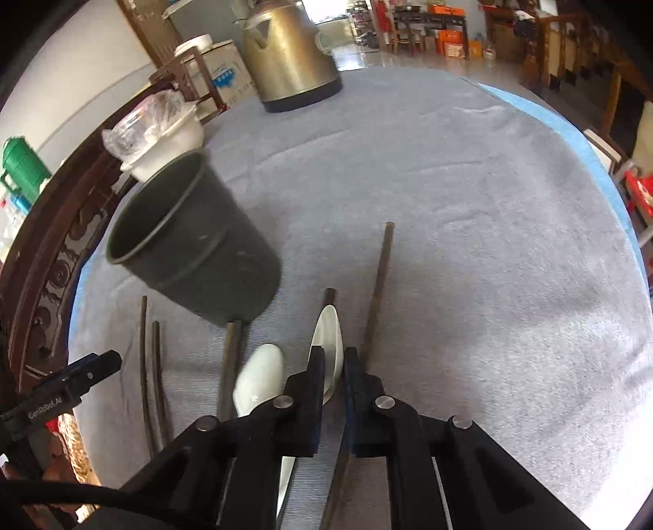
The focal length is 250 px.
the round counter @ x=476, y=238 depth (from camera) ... 15.2 centimeters
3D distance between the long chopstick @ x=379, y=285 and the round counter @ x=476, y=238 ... 7.9 centimeters
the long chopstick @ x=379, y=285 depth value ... 15.6 centimeters
